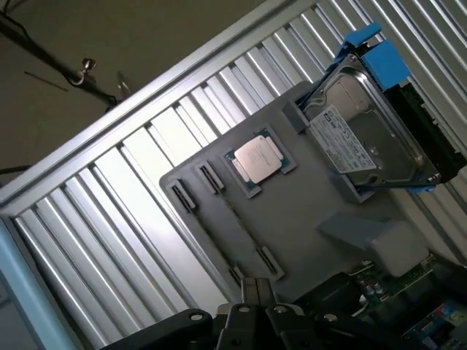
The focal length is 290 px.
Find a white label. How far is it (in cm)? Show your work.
Position in the image: (330, 129)
Edge pixels: (319, 114), (359, 171)
Apparent span = √((359 − 319)² + (171 − 114)²) = 70 px
Physical span ≈ 6.2 cm
Depth = focal length × physical span ÷ apparent span = 290 × 6.2 ÷ 70 = 25.7 cm
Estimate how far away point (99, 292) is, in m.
0.322
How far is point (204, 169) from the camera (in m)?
0.294
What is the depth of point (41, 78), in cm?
124.7
